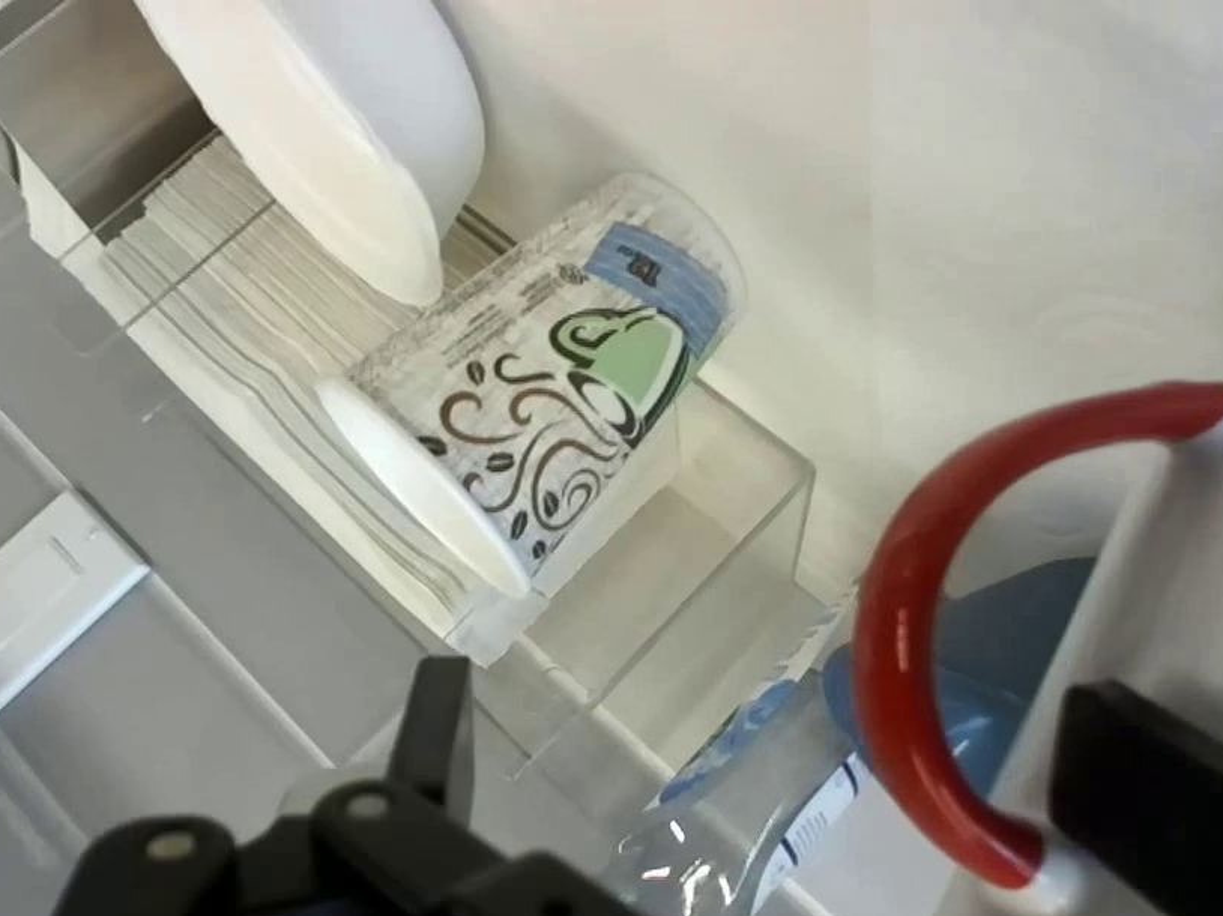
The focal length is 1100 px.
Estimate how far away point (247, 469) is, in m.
0.565
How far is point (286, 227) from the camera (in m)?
0.468
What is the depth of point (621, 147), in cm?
32.0
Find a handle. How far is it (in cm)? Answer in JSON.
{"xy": [990, 843], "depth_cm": 14.5}
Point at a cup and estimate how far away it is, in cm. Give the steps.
Pixel: (496, 410)
Endpoints: (472, 279), (639, 446)
Apparent size = √((639 − 472)² + (446 − 279)²) = 236 px
Real size ≈ 7.0 cm
Depth = focal length × real size / apparent size = 1100 × 7.0 / 236 = 32.6 cm
